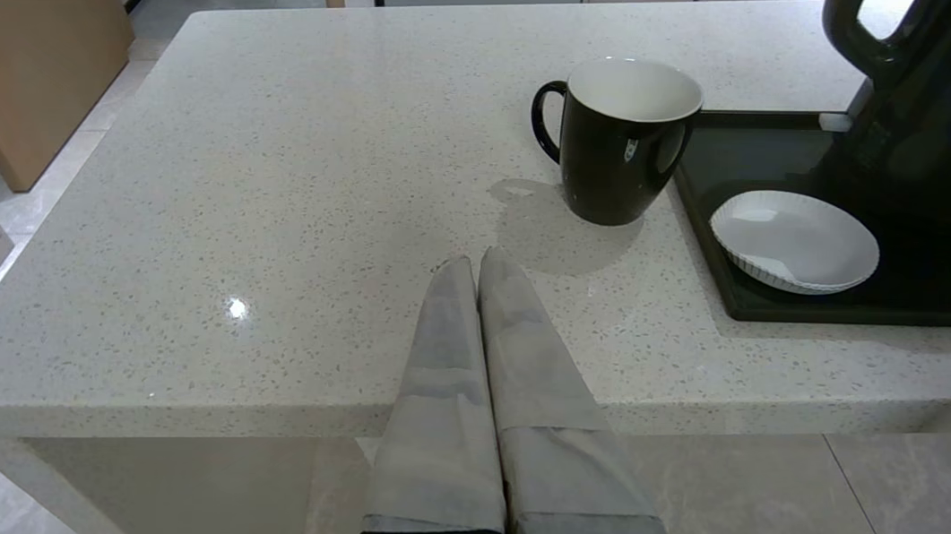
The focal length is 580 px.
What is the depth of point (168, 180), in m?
0.506
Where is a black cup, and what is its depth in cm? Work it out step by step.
Position in the image: (615, 139)
Opposite edges: (574, 213), (635, 59)
Apparent size = √((635 - 574)² + (213 - 59)²) = 166 px
Actual size ≈ 11.8 cm
Distance from the camera = focal length · actual size / apparent size = 580 · 11.8 / 166 = 41.2 cm
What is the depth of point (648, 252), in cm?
42.9
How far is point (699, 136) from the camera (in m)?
0.515
